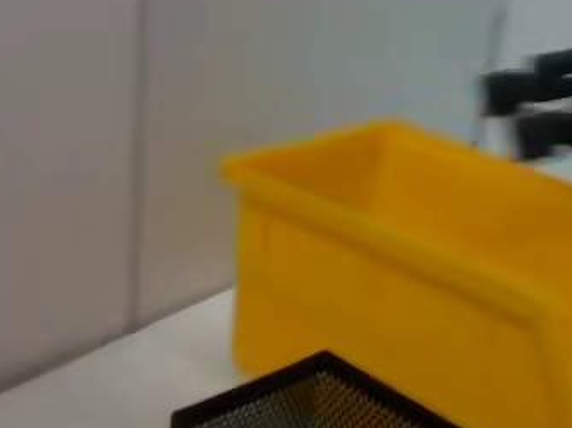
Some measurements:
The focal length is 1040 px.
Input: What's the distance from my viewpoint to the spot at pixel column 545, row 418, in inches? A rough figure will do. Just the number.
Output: 16
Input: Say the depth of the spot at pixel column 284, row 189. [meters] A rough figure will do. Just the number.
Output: 0.48
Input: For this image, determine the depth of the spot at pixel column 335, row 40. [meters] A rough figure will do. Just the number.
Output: 0.67
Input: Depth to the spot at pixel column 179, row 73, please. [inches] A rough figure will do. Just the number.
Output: 22
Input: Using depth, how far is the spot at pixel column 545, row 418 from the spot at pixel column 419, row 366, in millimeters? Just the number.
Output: 64
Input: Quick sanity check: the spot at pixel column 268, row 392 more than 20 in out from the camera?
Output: No.
